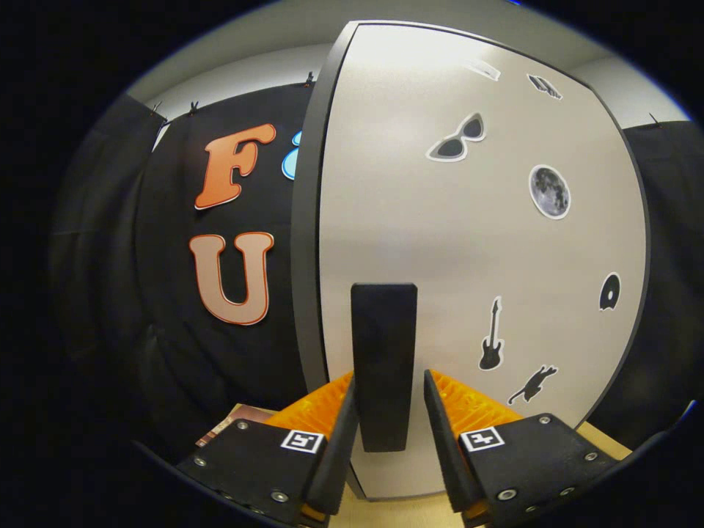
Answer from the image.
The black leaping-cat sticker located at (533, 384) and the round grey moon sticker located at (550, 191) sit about 7.7 in from each other.
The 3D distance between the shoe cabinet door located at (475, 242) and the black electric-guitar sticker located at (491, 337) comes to 3.2 in.
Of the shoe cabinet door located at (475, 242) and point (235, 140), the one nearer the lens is the shoe cabinet door located at (475, 242).
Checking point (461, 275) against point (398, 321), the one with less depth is point (398, 321).
